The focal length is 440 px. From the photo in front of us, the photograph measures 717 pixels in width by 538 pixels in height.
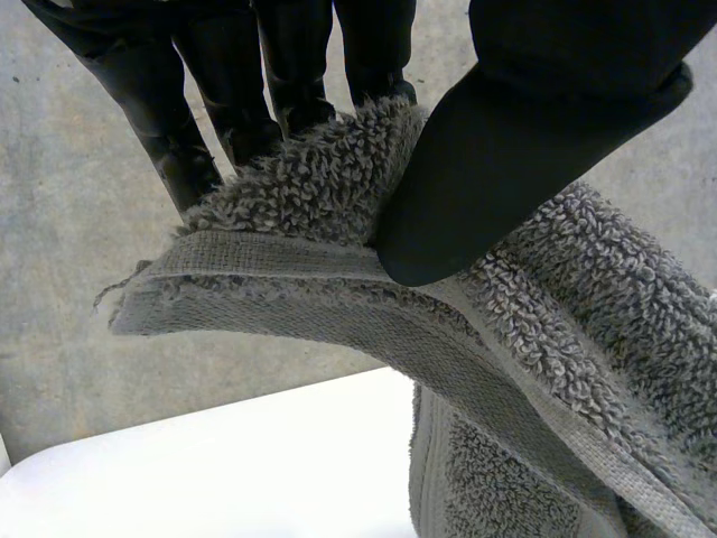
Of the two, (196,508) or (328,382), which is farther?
(328,382)

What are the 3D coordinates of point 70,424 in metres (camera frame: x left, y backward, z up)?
(0.399, -0.601, -0.209)

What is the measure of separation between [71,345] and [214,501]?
0.31 m

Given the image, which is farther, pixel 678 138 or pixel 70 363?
pixel 678 138

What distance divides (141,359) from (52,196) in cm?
24.1

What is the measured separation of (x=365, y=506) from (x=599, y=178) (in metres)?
0.66

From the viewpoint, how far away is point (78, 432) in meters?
0.60

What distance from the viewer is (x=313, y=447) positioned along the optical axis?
51.2 centimetres

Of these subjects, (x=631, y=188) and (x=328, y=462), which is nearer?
(x=328, y=462)

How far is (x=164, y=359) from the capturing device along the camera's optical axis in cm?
61.9

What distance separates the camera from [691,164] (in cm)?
80.1

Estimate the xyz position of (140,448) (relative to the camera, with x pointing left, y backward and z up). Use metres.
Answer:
(0.280, -0.557, -0.225)

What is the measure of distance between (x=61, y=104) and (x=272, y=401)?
1.561 feet

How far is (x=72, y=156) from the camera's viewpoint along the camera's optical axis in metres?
0.55

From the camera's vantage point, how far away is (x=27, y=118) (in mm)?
535

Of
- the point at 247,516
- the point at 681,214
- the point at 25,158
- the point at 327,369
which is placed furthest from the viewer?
the point at 681,214

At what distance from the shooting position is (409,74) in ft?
2.11

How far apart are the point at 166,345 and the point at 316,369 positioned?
21.9 centimetres

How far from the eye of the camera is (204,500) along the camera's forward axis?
0.45m

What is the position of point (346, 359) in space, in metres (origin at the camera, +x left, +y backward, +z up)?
(0.020, -0.688, -0.135)

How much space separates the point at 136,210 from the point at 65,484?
13.39 inches

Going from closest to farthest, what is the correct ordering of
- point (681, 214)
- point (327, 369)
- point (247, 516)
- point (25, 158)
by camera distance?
point (247, 516)
point (25, 158)
point (327, 369)
point (681, 214)

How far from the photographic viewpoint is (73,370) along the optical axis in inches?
23.28
